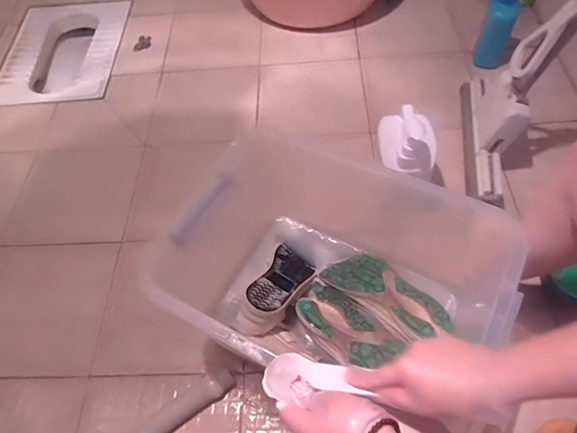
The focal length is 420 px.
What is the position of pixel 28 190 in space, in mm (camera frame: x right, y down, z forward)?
(-667, -65, 1100)

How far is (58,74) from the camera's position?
4.629 feet

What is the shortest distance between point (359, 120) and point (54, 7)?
1.17 metres

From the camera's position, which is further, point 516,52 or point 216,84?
point 216,84

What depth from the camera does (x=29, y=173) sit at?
3.732 feet

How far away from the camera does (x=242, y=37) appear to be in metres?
1.36

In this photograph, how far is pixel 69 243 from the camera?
0.99 meters

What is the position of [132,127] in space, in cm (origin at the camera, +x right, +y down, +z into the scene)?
(-43.0, -24.5, 118.9)

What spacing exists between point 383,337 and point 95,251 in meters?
0.67

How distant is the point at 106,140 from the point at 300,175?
23.93 inches

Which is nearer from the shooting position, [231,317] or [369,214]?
[231,317]

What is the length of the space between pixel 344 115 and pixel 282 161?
350mm

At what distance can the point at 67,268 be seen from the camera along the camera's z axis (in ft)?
3.13

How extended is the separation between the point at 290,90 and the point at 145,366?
2.571 feet

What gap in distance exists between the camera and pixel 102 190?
1.08 m

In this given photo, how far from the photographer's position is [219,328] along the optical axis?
0.54 m

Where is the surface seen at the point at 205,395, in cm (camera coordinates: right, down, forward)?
(-15.2, 32.8, 76.8)

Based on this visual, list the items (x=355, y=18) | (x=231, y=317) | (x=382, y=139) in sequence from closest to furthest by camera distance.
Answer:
1. (x=231, y=317)
2. (x=382, y=139)
3. (x=355, y=18)

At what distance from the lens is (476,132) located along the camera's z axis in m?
0.99

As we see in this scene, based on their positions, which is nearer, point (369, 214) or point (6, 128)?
point (369, 214)

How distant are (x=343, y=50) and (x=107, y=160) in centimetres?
74.2

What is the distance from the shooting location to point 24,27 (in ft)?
4.77

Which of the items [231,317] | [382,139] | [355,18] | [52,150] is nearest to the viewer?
[231,317]
